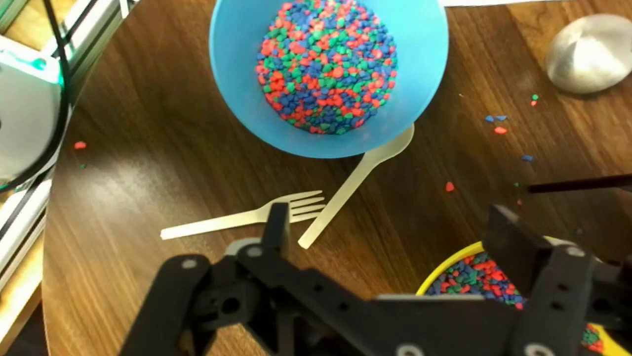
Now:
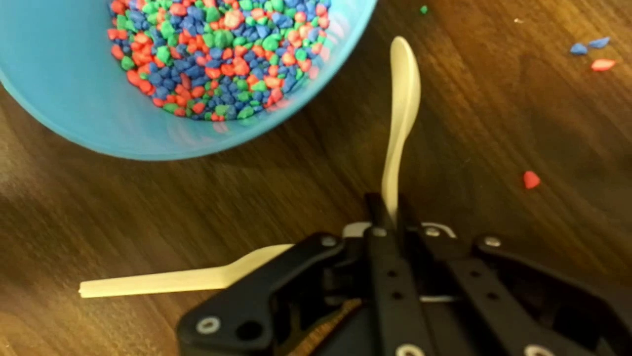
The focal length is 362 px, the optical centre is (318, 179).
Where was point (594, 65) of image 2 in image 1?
[496, 129]
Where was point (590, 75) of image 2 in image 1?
[493, 134]
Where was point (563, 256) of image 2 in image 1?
[458, 232]
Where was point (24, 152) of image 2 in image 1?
[143, 109]
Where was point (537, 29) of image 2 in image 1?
[470, 102]
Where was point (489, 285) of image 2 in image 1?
on the gripper
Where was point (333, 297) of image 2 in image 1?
on the gripper
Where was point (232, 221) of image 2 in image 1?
[272, 178]
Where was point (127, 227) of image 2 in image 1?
[204, 169]
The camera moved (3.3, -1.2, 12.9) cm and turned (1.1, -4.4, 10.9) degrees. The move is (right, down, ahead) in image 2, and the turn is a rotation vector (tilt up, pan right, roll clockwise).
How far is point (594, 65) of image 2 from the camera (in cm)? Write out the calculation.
Match in image 1: (496, 129)
Lens distortion: small
Without the rotation = (496, 129) rotated by (-1.1, 4.4, -10.9) degrees = (518, 97)
Shift in x = 518 - 594 = -76 px
Pixels from centre = 518 - 318 = 200 px
Depth = (focal length · move right - pixels from centre · move ahead) / shift = (362 · 3.3 - 200 · 12.9) / (-76) = (1194.6 - 2580) / (-76) = -1385.4 / (-76) = 18.2 cm
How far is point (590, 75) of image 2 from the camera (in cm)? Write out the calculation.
Match in image 1: (493, 134)
Lens distortion: small
Without the rotation = (493, 134) rotated by (-1.1, 4.4, -10.9) degrees = (516, 103)
Shift in x = 516 - 590 = -74 px
Pixels from centre = 516 - 318 = 198 px
Depth = (focal length · move right - pixels from centre · move ahead) / shift = (362 · 3.3 - 198 · 12.9) / (-74) = (1194.6 - 2554.2) / (-74) = -1359.6 / (-74) = 18.4 cm
